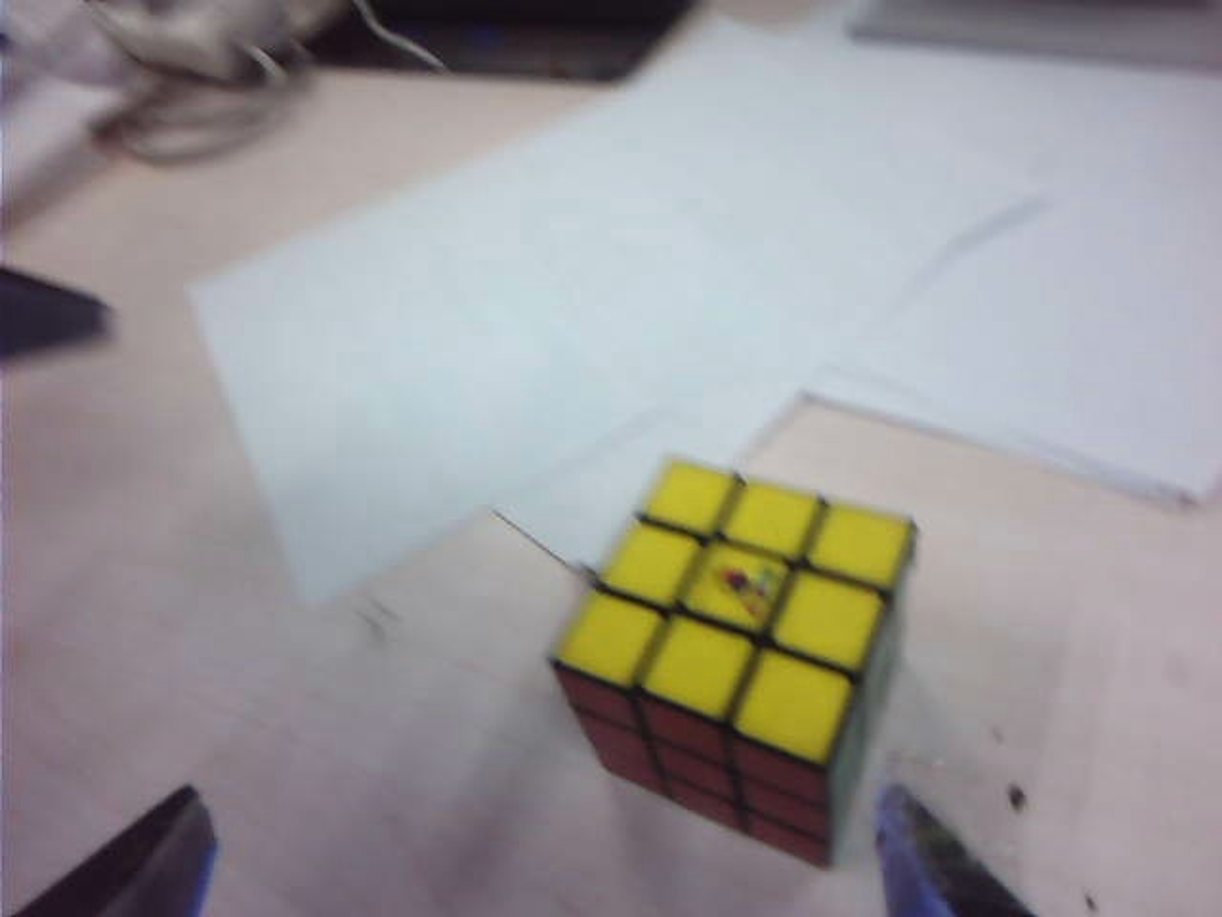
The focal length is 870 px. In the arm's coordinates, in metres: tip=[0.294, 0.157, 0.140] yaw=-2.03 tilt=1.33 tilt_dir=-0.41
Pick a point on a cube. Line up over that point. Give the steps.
Cube: pixel (728, 654)
Spot straight below the gripper: below the picture
Error right in the picture ≈ 0.017 m
Error up in the picture ≈ 0.049 m
Picture right, in the arm's axes = (cos(yaw), sin(yaw)) = (cos(-2.03), sin(-2.03)) = (-0.443, -0.896)
Picture up, in the arm's axes = (-sin(yaw), cos(yaw)) = (0.896, -0.443)
Move = error right × picture right + error up × picture up = 0.017 × (-0.443, -0.896) + 0.049 × (0.896, -0.443) = (0.036, -0.037) m
Target = tip + move = (0.294, 0.157) + (0.036, -0.037) = (0.330, 0.120) m
Length of the move = √(0.036² + (-0.037)²) = 0.052 m
Lined up already (within 0.02 m)? 0.052 ≥ 0.02, so no
